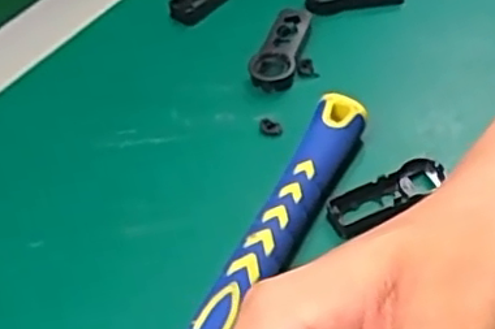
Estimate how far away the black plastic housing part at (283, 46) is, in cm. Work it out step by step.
Endpoints: (307, 11), (260, 89)
Real size ≈ 4.7 cm
Size in the image = sqrt((307 - 260)^2 + (89 - 11)^2) = 91 px
Focal length ≈ 750 px
Distance from the camera = focal length * real size / size in the image = 750 * 4.7 / 91 = 38.7 cm
